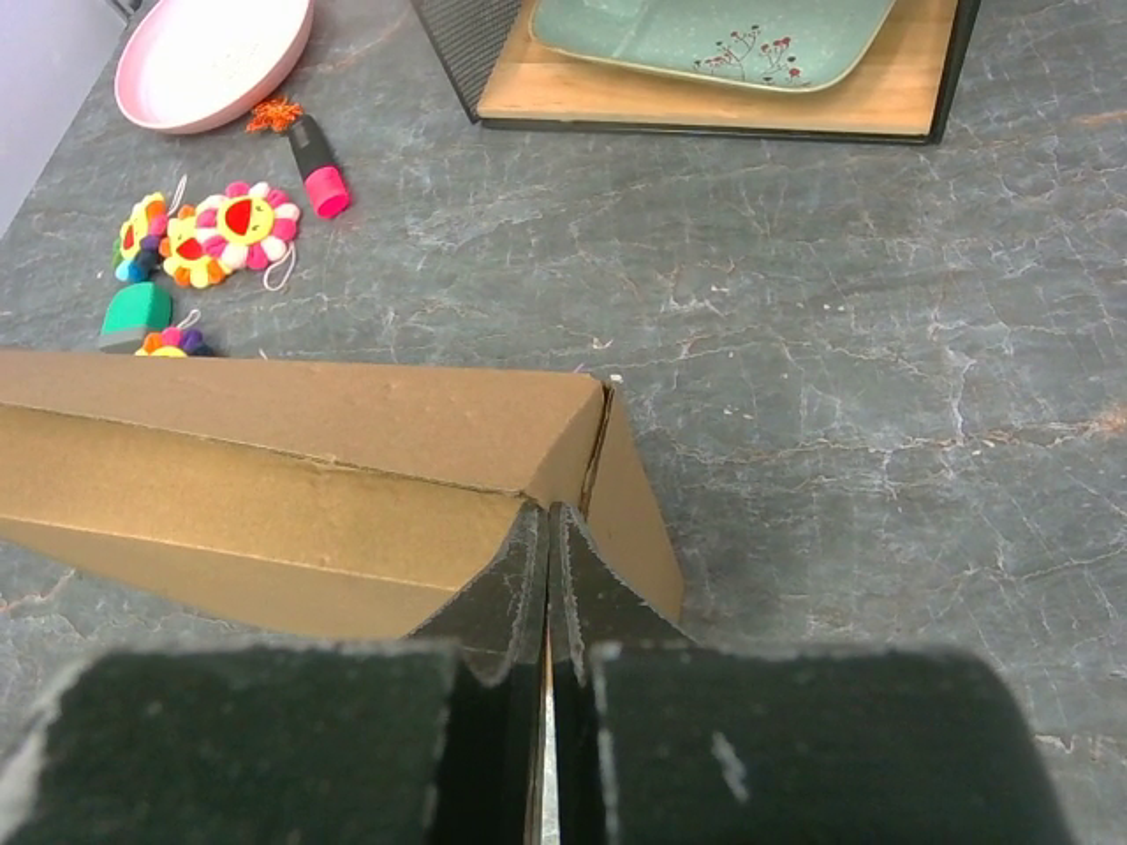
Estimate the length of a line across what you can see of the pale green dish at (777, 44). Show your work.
Physical span ≈ 19.4 cm
Edge pixels: (546, 46), (869, 46)
Span in the image = 869 − 546 = 323 px
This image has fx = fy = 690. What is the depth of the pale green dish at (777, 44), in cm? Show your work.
Depth = focal length × physical span ÷ span in the image = 690 × 19.4 ÷ 323 = 41.4 cm
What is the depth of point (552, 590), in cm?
10.0
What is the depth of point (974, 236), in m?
0.351
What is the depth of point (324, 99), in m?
0.549
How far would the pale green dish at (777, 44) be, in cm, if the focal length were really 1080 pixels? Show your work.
Depth = focal length × physical span ÷ span in the image = 1080 × 19.4 ÷ 323 = 64.9 cm
